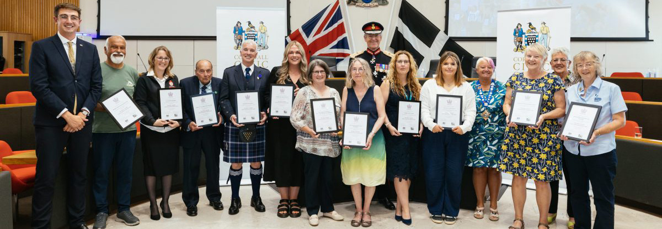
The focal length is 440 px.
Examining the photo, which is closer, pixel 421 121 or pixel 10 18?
pixel 421 121

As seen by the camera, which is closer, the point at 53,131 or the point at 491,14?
the point at 53,131

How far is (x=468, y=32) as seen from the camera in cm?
974

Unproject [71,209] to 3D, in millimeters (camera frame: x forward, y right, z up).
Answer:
(3510, -2063, -756)

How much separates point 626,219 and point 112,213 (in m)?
4.81

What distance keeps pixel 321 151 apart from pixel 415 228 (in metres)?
1.06

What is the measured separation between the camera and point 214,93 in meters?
4.00

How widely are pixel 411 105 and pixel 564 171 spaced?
60.5 inches

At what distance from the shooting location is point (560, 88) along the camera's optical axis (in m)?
3.48

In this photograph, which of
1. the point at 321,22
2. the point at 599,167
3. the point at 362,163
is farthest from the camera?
the point at 321,22

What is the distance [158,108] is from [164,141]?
0.32 metres

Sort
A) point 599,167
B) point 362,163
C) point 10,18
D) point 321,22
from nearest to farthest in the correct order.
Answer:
1. point 599,167
2. point 362,163
3. point 321,22
4. point 10,18

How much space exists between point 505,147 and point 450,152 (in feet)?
1.45

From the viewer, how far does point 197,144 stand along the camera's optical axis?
13.4ft

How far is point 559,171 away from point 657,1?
334 inches

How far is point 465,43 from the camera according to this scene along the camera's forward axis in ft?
32.2

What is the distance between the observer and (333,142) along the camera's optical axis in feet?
12.6

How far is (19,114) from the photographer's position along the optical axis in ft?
15.3

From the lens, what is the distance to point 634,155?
166 inches

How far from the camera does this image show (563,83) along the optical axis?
3629 millimetres

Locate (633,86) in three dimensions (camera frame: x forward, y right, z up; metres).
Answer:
(7.70, 5.28, 0.49)

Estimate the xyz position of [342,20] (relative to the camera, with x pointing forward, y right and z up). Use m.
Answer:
(9.23, 0.24, 1.95)

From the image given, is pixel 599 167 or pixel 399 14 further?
pixel 399 14
